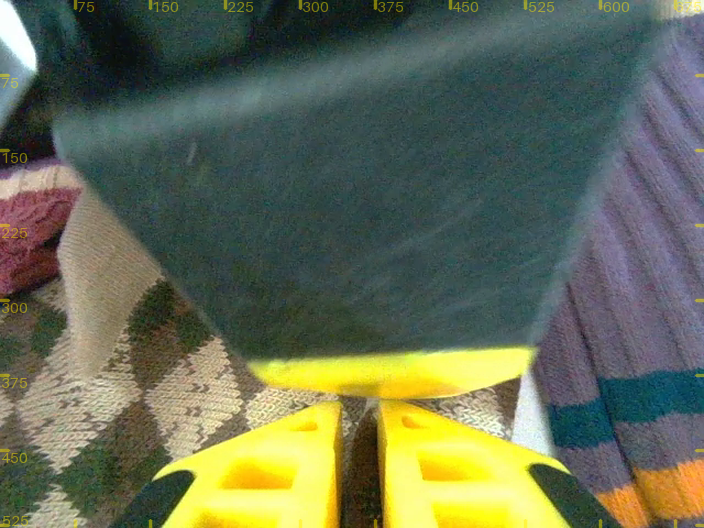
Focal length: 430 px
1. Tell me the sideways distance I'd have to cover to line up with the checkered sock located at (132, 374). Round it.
6 cm to the left
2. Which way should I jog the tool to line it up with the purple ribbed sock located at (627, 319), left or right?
Right
